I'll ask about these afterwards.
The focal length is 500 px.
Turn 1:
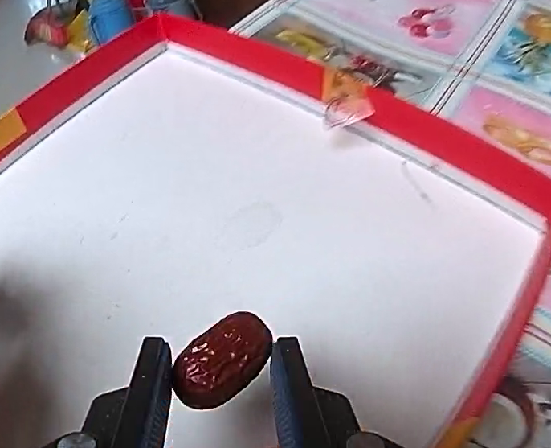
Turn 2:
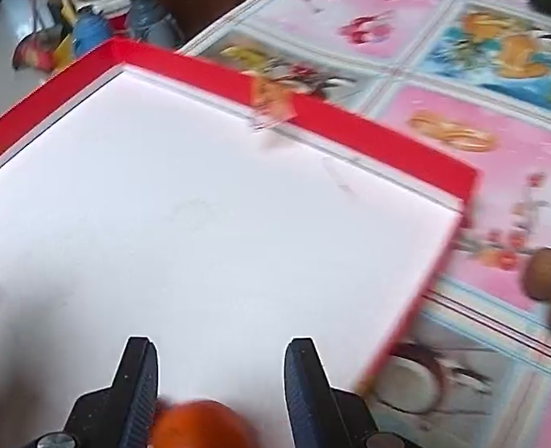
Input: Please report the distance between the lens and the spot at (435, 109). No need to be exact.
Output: Roughly 288 millimeters
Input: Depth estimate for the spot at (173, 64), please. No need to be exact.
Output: Roughly 303 millimeters
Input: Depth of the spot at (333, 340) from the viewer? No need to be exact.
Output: Roughly 195 millimeters
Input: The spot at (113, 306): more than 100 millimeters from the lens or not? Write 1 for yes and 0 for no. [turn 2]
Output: 1
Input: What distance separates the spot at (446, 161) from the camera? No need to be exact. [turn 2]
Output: Roughly 220 millimeters
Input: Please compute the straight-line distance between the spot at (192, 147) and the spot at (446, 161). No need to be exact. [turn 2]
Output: Roughly 140 millimeters
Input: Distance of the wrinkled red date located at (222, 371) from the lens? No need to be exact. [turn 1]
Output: Roughly 114 millimeters
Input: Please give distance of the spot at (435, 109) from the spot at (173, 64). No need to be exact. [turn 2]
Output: Roughly 168 millimeters
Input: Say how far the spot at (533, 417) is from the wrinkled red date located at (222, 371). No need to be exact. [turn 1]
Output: Roughly 123 millimeters
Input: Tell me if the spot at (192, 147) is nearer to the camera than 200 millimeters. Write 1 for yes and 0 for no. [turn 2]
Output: 0
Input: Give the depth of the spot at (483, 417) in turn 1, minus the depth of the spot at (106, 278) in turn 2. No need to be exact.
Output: -63 millimeters
